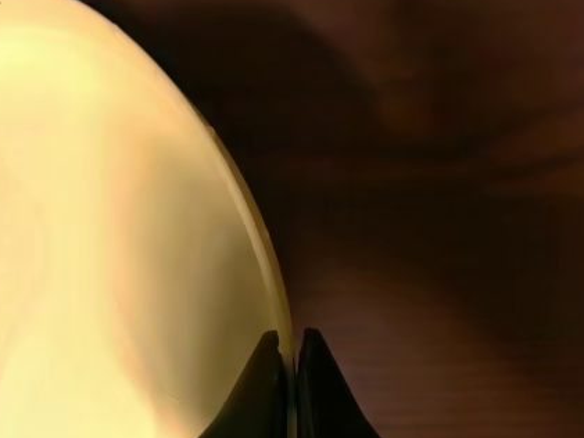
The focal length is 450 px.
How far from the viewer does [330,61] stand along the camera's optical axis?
21.5 cm

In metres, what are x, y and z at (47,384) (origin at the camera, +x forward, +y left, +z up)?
(0.137, 0.075, -0.051)

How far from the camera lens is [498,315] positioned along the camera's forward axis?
200 millimetres

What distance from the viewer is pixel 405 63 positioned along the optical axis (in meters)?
0.214

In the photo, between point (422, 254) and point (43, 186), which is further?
point (422, 254)

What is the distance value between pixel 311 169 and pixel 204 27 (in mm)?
89

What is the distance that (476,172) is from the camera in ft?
0.680

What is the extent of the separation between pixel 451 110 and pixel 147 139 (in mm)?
150

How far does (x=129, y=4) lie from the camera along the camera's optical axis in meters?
0.219

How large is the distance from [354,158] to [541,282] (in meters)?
0.100

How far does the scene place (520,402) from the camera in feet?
0.640

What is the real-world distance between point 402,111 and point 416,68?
0.023 meters

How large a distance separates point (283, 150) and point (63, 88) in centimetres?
10.5

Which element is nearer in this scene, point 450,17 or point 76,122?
point 76,122

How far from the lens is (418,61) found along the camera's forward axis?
21.4 cm

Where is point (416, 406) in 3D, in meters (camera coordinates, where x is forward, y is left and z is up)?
(0.195, -0.054, -0.080)

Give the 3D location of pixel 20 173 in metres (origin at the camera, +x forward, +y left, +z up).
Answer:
(0.135, 0.083, 0.014)

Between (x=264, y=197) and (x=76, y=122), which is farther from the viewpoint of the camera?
(x=264, y=197)

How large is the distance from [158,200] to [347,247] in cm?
10.6

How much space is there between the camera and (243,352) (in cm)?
11.1

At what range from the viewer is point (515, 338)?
0.198 meters
